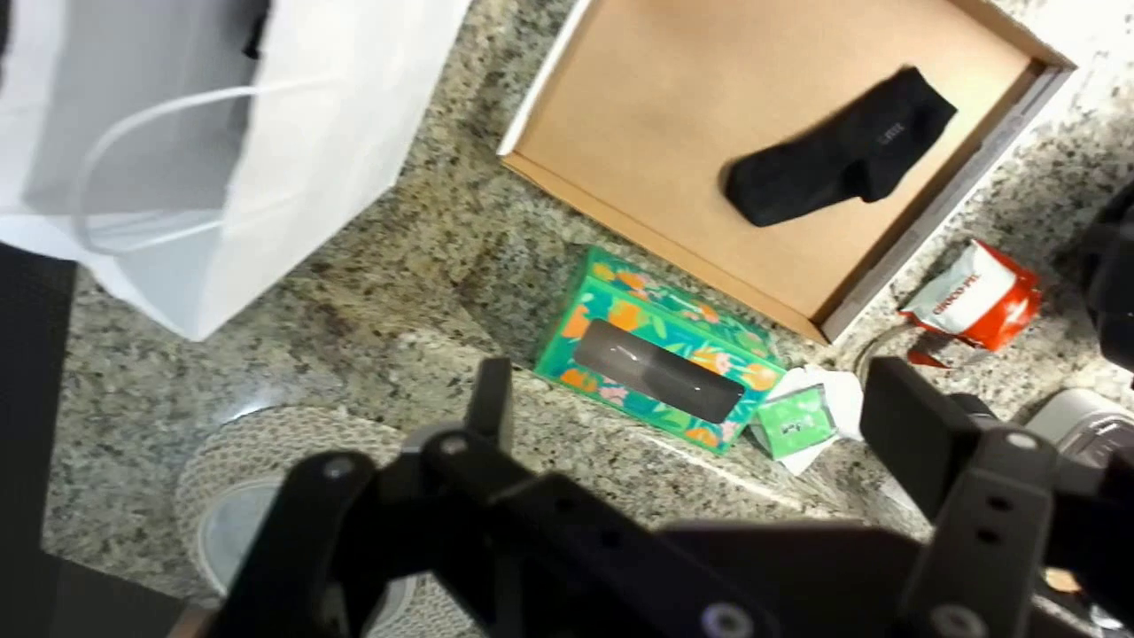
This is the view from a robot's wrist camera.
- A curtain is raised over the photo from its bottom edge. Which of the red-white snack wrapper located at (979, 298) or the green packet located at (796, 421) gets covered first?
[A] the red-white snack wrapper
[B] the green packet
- B
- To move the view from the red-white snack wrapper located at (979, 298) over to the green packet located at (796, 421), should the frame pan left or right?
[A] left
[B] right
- A
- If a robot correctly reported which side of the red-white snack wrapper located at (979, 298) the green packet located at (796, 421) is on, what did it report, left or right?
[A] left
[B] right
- A
